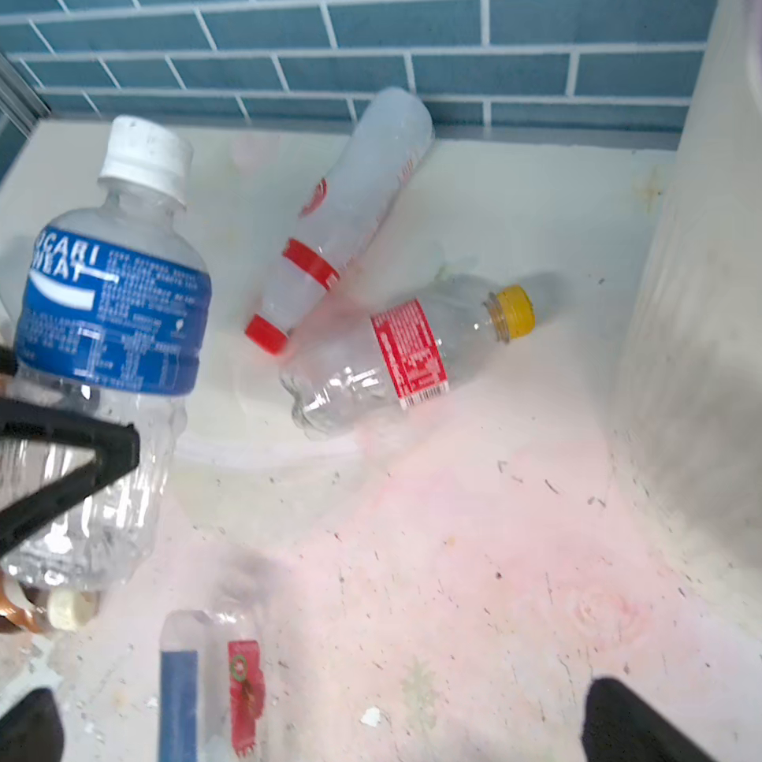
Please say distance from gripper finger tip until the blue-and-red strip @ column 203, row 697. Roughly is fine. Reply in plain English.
The distance from the fingertips to the blue-and-red strip @ column 203, row 697 is 0.25 m.

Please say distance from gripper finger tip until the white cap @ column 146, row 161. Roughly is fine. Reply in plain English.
The distance from the fingertips to the white cap @ column 146, row 161 is 0.19 m.

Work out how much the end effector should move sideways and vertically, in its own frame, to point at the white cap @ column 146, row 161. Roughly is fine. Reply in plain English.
To line the gripper up with the white cap @ column 146, row 161 in its own frame, it should move 0.06 m left and 0.07 m up.

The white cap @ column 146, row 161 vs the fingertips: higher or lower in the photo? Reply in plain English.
The white cap @ column 146, row 161 is higher in the photo.

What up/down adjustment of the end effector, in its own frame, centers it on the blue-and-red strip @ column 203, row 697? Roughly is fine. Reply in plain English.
The TCP, moving up or down in the gripper's frame to center on the blue-and-red strip @ column 203, row 697, needs to go 0.19 m down.

